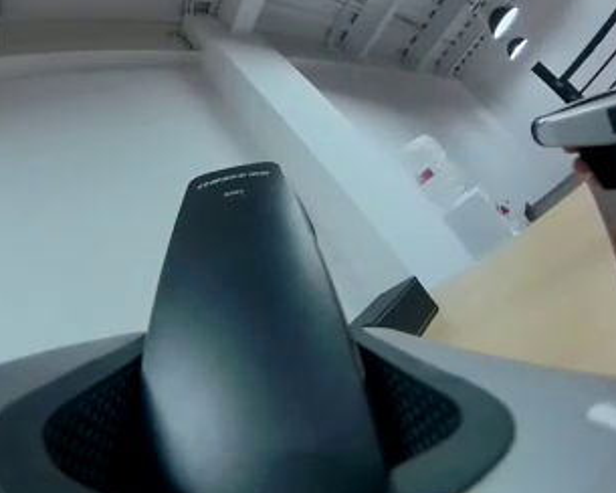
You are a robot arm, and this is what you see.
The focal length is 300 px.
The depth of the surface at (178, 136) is 1337mm.
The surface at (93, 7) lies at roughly 1078mm from the camera.
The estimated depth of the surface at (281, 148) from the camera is 1526mm.
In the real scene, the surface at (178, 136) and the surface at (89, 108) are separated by 455mm, point to point.
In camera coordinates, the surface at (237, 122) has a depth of 1620mm.
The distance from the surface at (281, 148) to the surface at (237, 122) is 351mm.
